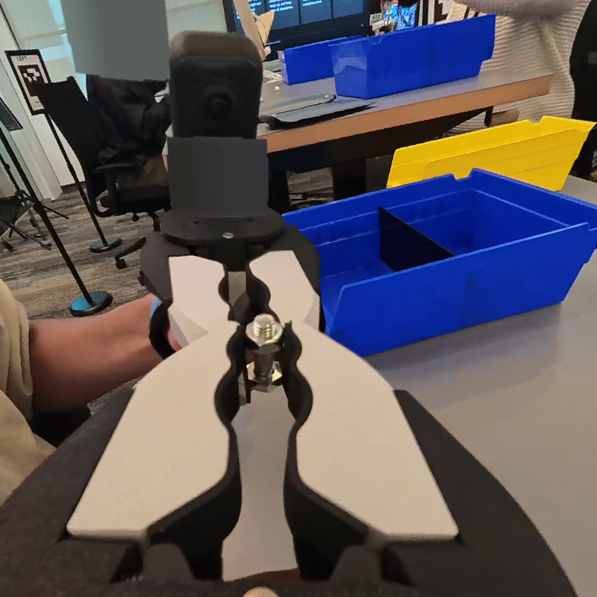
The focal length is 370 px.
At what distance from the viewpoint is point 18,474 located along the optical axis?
0.260 metres

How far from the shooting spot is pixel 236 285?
0.220 m

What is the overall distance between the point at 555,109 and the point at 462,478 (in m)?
1.327

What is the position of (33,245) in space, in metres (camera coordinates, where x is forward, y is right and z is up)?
(3.134, -2.292, 0.434)

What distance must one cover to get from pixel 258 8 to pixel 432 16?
2.420m

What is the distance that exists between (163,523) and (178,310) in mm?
108

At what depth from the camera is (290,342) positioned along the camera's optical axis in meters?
0.120

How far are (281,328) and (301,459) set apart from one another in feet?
0.206

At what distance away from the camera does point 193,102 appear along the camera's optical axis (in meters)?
0.192

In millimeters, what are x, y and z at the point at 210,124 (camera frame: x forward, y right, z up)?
(203, -46, 85)

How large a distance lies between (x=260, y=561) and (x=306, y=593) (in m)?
0.237

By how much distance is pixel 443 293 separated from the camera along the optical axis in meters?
0.385

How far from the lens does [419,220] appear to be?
572mm

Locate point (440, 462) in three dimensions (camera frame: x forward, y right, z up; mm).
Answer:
(74, 28, -34)

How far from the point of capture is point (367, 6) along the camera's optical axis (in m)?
3.581

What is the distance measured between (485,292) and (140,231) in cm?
296.2

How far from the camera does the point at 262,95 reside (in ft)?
4.051

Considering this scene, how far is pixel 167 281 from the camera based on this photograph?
0.173 m
